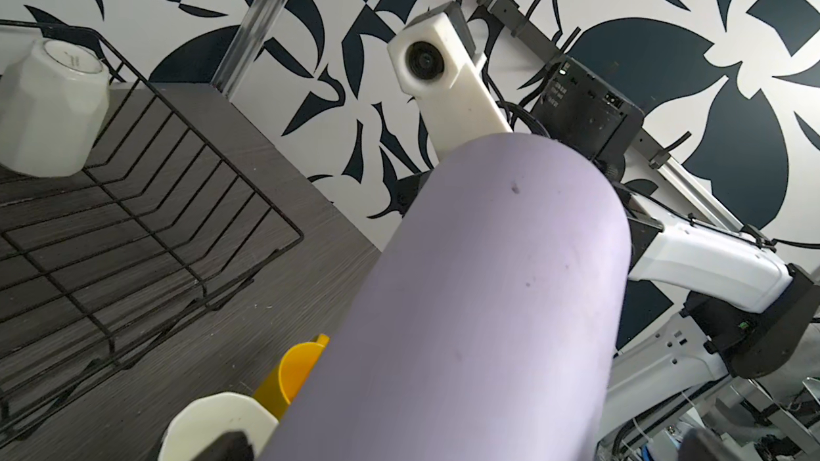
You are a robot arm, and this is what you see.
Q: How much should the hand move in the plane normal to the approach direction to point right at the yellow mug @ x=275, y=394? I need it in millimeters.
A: The in-plane displacement from the gripper axis to the yellow mug @ x=275, y=394 amounts to 159mm to the left and 223mm down.
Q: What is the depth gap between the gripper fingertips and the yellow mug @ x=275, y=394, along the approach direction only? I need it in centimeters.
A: The axial distance from the jaws to the yellow mug @ x=275, y=394 is 21.6cm.
